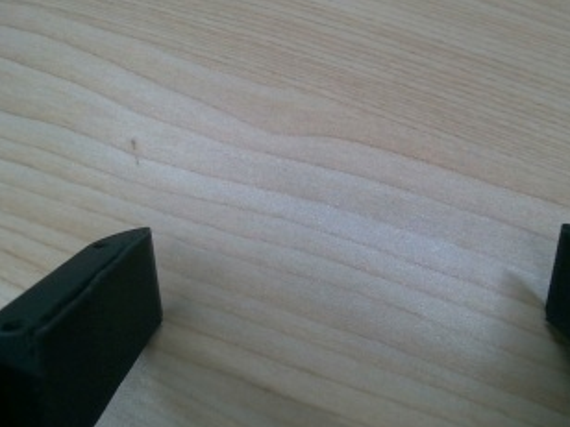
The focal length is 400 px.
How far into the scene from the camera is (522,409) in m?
0.084

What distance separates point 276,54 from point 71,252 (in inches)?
3.36

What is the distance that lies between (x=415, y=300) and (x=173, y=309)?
59 mm

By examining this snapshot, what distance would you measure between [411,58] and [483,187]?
0.051 metres

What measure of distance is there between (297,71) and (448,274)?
78 mm

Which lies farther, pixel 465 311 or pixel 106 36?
pixel 106 36

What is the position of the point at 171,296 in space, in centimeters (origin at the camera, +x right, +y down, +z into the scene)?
(-2.7, 2.0, 10.0)

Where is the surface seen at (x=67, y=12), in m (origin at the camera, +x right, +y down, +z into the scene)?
(-0.077, -0.072, 0.148)

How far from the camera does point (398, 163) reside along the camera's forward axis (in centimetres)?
11.2

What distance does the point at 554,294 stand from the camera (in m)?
0.084

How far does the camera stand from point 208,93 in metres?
0.128

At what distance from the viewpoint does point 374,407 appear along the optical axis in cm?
8.7

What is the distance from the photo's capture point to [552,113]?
0.382ft

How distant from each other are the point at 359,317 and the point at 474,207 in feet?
0.143

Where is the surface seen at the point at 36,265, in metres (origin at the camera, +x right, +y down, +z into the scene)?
(-0.063, 0.013, 0.106)

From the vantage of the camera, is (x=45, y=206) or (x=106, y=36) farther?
(x=106, y=36)

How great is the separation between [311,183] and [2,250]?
8.2cm

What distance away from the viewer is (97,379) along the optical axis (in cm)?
6.4

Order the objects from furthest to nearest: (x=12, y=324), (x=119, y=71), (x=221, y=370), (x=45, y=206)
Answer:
1. (x=119, y=71)
2. (x=45, y=206)
3. (x=221, y=370)
4. (x=12, y=324)

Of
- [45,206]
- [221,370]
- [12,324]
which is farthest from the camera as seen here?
[45,206]

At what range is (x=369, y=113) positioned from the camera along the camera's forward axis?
120 millimetres

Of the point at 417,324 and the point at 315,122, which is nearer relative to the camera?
the point at 417,324

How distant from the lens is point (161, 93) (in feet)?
0.422
